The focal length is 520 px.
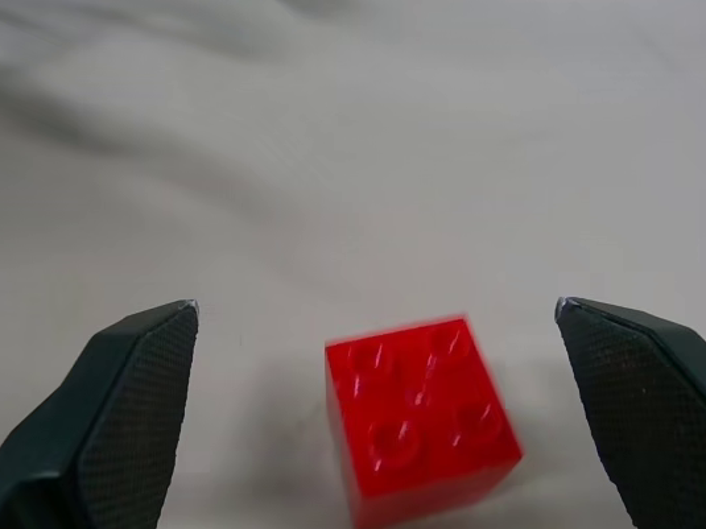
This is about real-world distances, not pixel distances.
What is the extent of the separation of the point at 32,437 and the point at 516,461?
7.6 centimetres

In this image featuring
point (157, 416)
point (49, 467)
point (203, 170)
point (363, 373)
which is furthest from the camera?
point (203, 170)

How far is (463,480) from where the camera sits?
97 millimetres

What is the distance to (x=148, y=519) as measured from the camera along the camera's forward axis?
73 millimetres

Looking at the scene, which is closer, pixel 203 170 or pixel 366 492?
pixel 366 492

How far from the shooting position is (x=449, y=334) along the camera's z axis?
0.357 feet

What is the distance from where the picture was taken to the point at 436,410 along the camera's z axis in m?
0.10

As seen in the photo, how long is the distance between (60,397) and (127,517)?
0.058 feet

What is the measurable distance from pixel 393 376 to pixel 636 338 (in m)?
0.04

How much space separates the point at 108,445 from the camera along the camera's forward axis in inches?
2.41

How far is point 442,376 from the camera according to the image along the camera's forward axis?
0.10 metres

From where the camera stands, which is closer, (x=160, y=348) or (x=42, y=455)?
(x=42, y=455)

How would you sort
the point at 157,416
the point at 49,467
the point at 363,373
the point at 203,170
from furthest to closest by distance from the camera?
the point at 203,170
the point at 363,373
the point at 157,416
the point at 49,467

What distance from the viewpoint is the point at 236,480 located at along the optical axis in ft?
0.38

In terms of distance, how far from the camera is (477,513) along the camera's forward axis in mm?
110

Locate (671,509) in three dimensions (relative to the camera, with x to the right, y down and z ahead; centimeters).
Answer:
(4.3, 3.3, 7.2)

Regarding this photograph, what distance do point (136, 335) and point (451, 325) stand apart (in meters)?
0.06

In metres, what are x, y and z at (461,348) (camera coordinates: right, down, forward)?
(0.022, 0.017, 0.107)

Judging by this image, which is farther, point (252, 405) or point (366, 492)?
point (252, 405)

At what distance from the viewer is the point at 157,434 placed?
0.252 feet

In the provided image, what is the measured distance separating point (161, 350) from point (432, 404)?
0.166 feet

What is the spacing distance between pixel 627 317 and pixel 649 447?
0.065ft

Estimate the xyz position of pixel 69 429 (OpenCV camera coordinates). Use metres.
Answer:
(-0.033, 0.019, 0.059)
